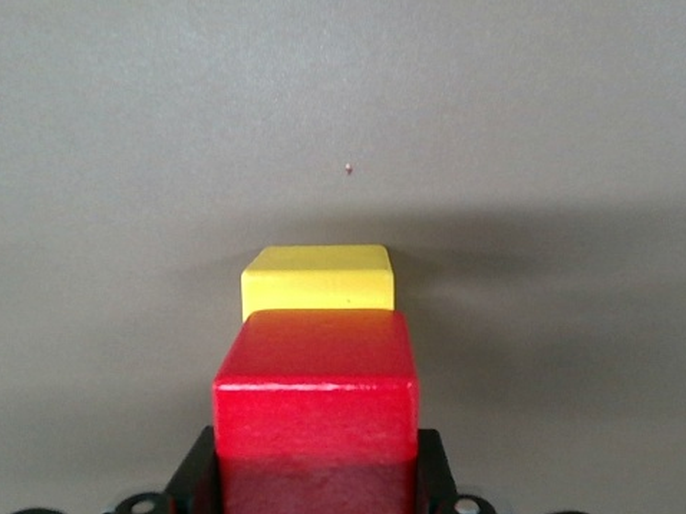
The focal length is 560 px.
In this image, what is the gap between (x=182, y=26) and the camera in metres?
0.208

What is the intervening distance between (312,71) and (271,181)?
4.5 centimetres

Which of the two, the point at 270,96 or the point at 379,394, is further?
the point at 270,96

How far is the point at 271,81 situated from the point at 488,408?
0.161 m

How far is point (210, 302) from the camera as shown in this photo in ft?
0.755

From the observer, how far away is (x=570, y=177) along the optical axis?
8.50 inches

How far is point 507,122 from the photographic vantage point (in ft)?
0.697

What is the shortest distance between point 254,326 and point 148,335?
0.294 ft

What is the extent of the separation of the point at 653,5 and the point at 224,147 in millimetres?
171

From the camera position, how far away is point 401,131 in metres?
0.214

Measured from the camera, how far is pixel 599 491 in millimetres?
244

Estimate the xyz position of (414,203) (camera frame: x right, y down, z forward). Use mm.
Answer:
(28, -21, 220)

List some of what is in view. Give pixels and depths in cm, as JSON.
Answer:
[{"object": "red block", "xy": [316, 421], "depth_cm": 13.5}, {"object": "yellow block", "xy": [319, 282], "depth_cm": 17.8}]

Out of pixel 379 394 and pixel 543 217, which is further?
pixel 543 217

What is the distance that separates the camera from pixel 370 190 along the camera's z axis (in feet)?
0.718

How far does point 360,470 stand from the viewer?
0.137 m

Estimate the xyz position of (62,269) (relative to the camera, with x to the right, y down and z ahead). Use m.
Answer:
(-0.115, 0.005, 0.229)

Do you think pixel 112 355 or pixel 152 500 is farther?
pixel 112 355
